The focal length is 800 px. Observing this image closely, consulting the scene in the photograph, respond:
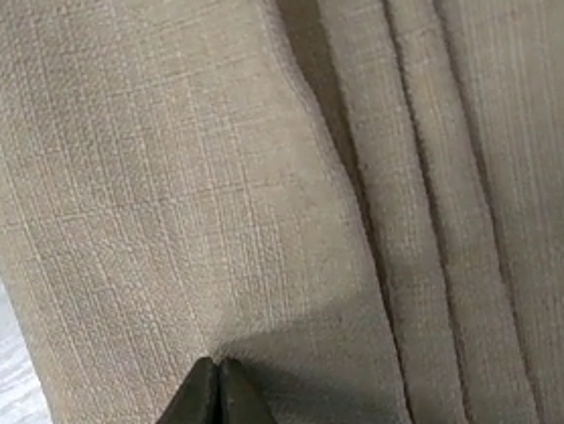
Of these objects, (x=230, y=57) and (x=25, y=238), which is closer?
(x=230, y=57)

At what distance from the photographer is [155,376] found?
0.148 m

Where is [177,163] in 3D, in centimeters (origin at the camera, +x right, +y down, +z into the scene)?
(-1.8, -0.8, 13.7)

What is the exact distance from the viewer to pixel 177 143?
0.136 meters

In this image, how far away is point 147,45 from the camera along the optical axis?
0.137 m

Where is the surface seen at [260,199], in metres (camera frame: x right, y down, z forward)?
(-0.004, -0.002, 0.131)

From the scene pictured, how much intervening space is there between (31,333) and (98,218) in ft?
0.103

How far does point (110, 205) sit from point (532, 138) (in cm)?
7.2

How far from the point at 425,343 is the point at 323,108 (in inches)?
1.59

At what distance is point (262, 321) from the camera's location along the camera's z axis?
13.4 centimetres

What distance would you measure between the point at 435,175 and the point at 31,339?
0.286ft

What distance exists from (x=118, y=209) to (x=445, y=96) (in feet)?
0.198

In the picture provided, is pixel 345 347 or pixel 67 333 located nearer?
pixel 345 347

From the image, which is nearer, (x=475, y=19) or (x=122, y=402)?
(x=475, y=19)

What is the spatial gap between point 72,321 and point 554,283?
0.289 ft

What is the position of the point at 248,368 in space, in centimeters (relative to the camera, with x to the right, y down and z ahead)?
(-0.6, 2.7, 13.7)

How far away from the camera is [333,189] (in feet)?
0.415

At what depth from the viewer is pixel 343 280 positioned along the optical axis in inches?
5.02

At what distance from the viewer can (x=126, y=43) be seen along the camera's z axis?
0.138 metres

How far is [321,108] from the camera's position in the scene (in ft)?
0.414

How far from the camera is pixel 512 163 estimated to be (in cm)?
11.8
